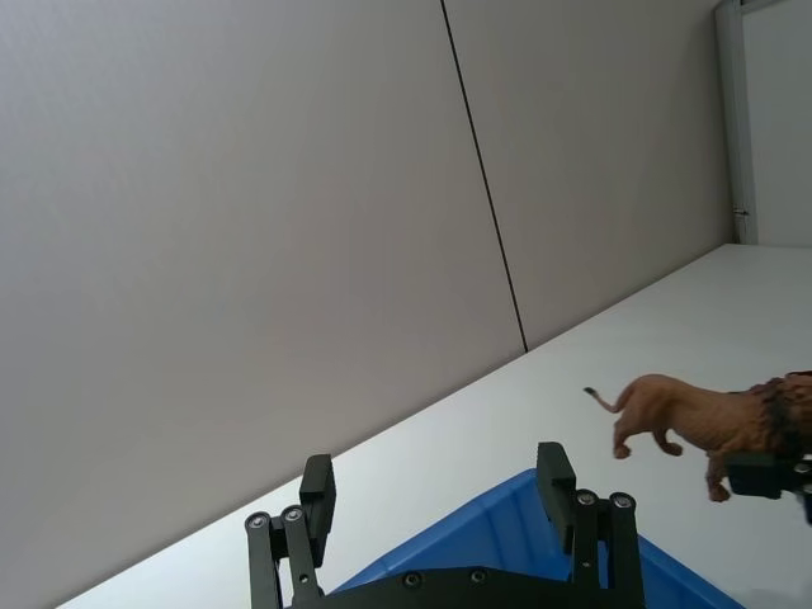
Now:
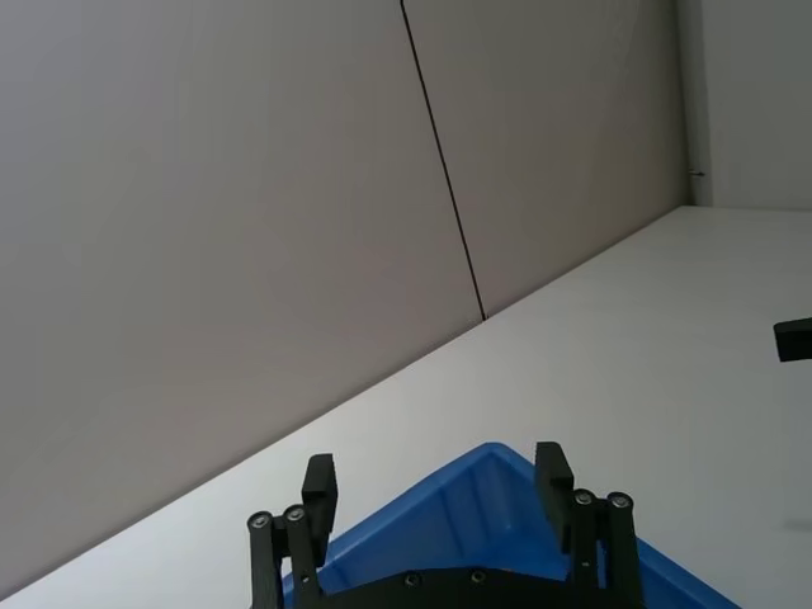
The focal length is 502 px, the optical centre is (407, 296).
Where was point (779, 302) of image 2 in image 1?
out of view
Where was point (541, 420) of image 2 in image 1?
[582, 452]
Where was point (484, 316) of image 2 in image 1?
[526, 348]
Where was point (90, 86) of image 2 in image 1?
[177, 131]
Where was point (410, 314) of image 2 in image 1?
[454, 343]
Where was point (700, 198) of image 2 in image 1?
[745, 236]
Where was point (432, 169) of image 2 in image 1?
[478, 206]
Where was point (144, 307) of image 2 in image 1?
[210, 329]
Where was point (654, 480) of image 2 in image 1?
[697, 515]
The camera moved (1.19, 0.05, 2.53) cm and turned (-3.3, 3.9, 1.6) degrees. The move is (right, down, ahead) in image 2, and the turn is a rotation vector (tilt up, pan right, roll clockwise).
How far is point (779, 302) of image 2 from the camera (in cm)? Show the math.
Match in image 1: out of view, so can't triangulate
Depth by eye ≈ 50.0 cm
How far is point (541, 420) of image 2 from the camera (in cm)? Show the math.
Match in image 1: (582, 452)
Lens distortion: small
With the camera's turn undone = (582, 452) rotated by (3.3, -3.9, -1.6) degrees = (546, 414)
Disparity in y = 414 − 420 = -6 px, too small to triangulate
Depth by eye ≈ 43.4 cm
